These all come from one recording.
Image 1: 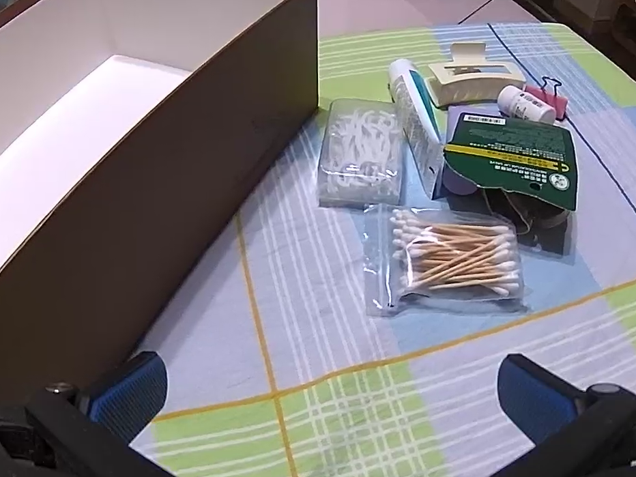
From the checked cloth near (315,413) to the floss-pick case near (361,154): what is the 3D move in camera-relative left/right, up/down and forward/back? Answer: Right: 2.9 cm; up: 15.0 cm; forward: 8.5 cm.
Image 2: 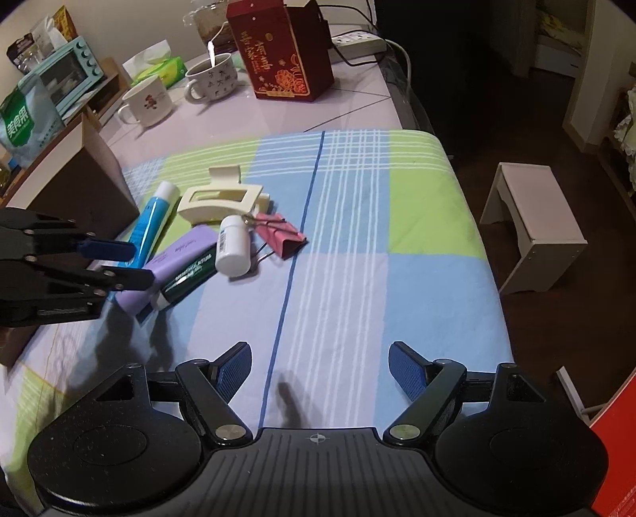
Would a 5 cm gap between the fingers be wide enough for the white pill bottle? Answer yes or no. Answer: Yes.
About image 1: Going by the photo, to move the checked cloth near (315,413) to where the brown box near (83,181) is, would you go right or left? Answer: Left.
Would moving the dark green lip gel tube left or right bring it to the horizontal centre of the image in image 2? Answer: Right.
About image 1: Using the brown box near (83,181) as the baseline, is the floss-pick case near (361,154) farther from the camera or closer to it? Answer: Farther.
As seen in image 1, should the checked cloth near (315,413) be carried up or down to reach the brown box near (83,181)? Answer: Up.
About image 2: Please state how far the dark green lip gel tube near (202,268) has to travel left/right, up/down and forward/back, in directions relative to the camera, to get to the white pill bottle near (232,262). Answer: Right: 3.3 cm; up: 0.3 cm; back: 1.9 cm.
